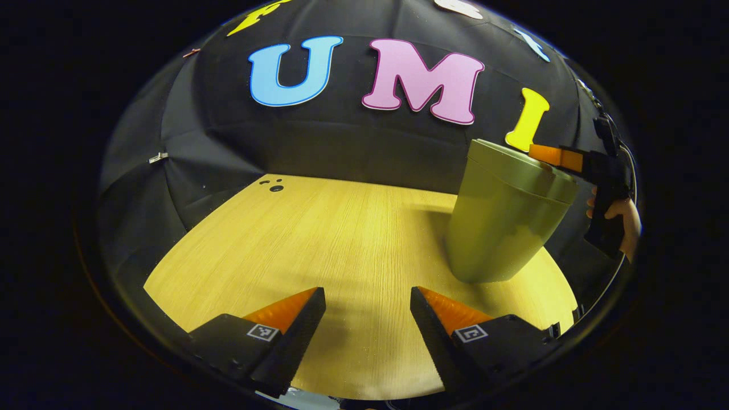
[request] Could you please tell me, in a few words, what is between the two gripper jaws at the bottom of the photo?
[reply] Nothing, they are empty.
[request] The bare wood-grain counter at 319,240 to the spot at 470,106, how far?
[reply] 61 cm
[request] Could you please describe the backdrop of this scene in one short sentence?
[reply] The backdrop is dark fabric decorated with large colourful letters.
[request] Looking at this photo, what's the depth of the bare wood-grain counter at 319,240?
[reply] 42 cm
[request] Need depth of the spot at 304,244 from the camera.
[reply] 40 cm
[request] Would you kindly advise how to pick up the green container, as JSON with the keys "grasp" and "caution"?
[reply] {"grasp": "pinch the wall at the rim", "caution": "keep it upright and avoid squeezing too hard"}
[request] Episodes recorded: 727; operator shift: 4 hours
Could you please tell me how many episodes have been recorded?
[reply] A total of 727 episodes have been recorded.
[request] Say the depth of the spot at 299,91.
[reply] 43 cm
